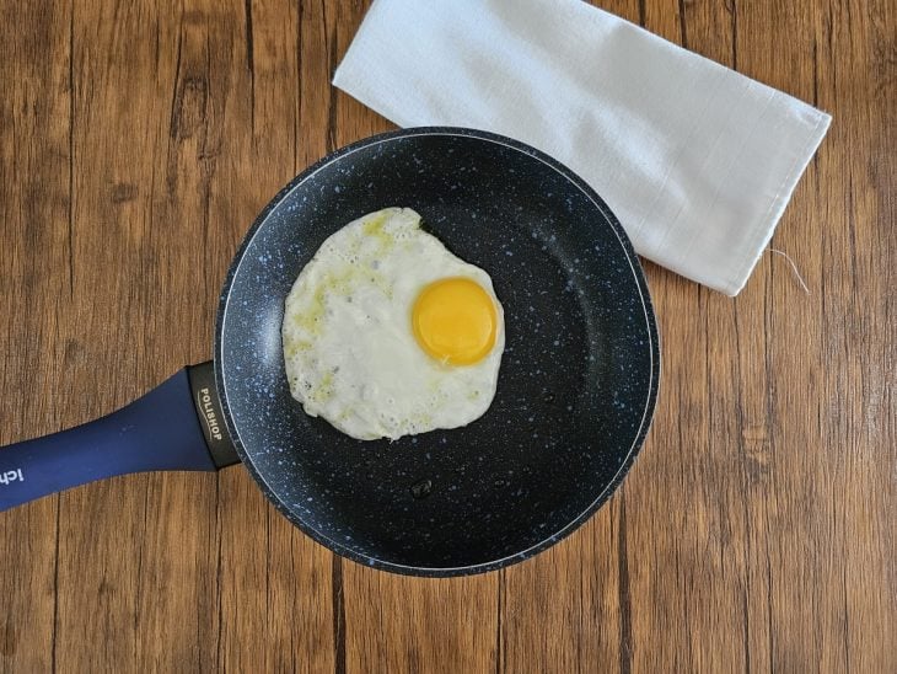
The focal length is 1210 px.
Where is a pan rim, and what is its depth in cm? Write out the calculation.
Position in the image: (642, 297)
Edge pixels: (336, 153), (546, 547)
Span in pixels = √((546 − 336)² + (547 − 153)²) = 446 px
True span ≈ 20.2 cm
Depth = focal length × true span / span in pixels = 1210 × 20.2 / 446 = 54.8 cm
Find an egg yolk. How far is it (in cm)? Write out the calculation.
Position in the image: (455, 321)
Edge pixels: (431, 283), (478, 360)
Span in pixels = √((478 − 431)² + (360 − 283)²) = 90 px
True span ≈ 4.3 cm
Depth = focal length × true span / span in pixels = 1210 × 4.3 / 90 = 57.8 cm
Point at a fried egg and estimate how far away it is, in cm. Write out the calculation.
Position in the image: (392, 331)
Edge pixels: (323, 242), (466, 422)
Span in pixels = √((466 − 323)² + (422 − 242)²) = 230 px
True span ≈ 11.0 cm
Depth = focal length × true span / span in pixels = 1210 × 11.0 / 230 = 57.9 cm
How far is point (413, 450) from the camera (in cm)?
59.3
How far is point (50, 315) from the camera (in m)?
0.576
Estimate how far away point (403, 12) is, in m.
0.579
